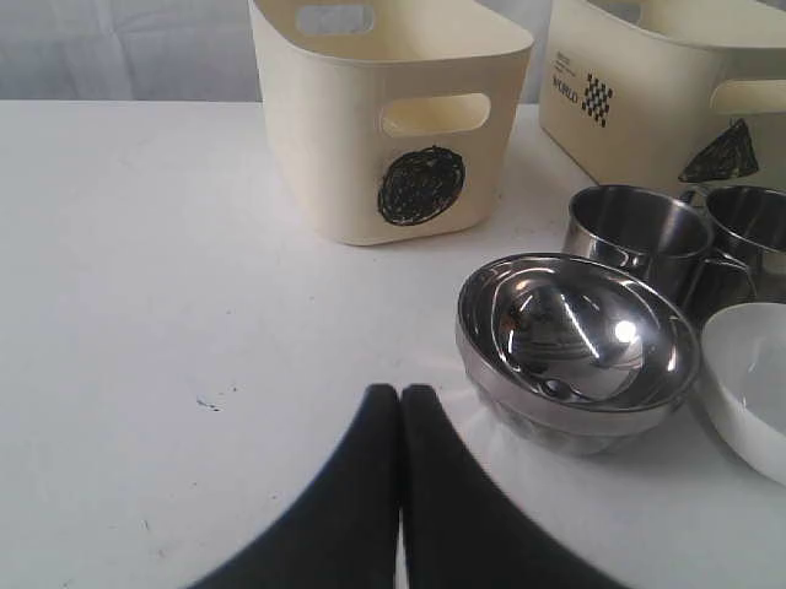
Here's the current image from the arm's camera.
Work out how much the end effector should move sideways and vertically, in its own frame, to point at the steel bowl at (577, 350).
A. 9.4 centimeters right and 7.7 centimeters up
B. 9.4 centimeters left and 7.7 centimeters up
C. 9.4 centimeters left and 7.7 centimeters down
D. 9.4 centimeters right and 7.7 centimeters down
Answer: D.
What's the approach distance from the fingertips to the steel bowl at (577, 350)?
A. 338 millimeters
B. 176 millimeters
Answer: B.
